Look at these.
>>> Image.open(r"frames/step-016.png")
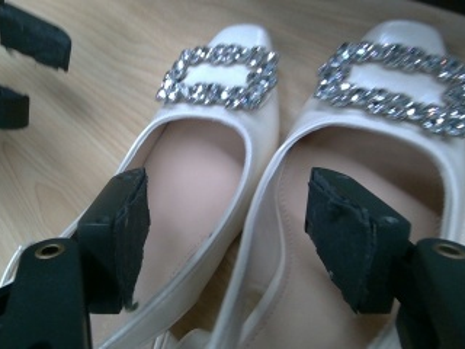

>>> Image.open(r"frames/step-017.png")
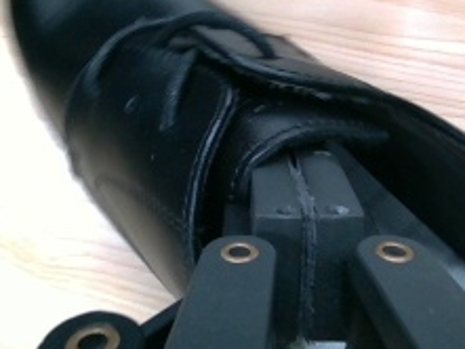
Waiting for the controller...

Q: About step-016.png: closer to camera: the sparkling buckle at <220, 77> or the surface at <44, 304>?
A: surface at <44, 304>
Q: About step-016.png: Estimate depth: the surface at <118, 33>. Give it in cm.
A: 24
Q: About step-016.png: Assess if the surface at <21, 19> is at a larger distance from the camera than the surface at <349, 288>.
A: Yes
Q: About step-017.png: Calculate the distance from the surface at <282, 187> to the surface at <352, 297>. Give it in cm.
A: 2
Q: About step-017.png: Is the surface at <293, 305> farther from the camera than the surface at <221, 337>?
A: Yes
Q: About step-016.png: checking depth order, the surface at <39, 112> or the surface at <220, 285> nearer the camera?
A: surface at <220, 285>
